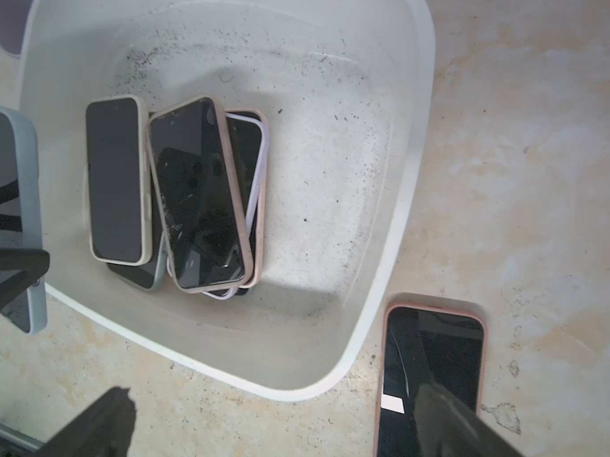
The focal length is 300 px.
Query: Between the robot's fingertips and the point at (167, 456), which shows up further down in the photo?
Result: The point at (167, 456).
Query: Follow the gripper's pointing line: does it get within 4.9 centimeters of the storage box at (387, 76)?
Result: No.
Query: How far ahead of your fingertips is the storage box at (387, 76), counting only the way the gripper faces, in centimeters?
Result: 20 centimeters.
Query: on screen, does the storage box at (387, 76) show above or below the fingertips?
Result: Above.
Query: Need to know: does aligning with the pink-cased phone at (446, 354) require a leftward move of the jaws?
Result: No.
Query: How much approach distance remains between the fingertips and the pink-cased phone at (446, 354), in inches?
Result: 4 inches.
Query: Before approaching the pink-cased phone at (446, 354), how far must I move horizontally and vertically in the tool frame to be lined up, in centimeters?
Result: Right: 13 centimeters; down: 11 centimeters.
